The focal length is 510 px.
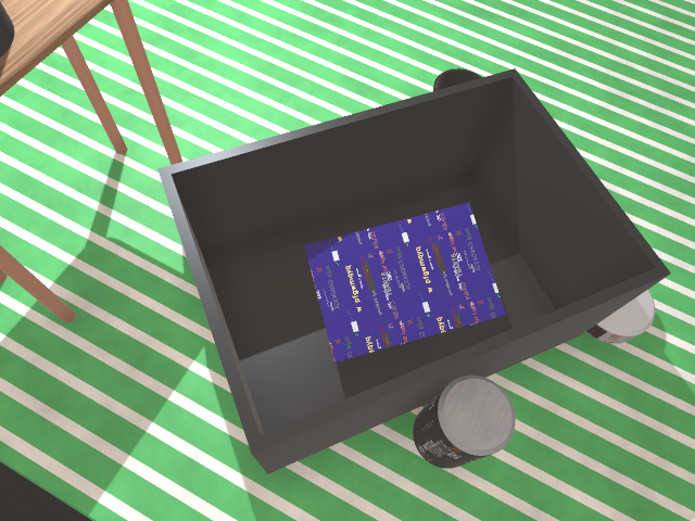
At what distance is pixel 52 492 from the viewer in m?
0.488

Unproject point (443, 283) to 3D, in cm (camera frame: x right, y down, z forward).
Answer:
(10.0, 2.4, 53.6)

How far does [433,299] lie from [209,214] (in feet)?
0.816

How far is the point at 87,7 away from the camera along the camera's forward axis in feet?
1.294

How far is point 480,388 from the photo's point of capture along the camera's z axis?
439 mm

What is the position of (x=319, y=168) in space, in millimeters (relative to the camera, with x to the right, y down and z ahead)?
(-29, -97, 544)

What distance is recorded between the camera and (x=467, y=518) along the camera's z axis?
0.503 meters

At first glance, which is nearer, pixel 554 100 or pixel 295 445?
pixel 295 445

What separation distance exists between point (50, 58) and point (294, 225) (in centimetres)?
45.0

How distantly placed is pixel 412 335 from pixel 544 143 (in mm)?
240

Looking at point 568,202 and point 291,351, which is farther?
point 291,351

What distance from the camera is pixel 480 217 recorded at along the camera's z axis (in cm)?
66.0

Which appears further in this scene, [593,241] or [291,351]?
[291,351]

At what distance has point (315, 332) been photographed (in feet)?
1.886

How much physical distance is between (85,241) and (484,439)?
49.2cm

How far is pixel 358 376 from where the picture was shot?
556 mm

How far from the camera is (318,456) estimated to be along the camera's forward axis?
519mm
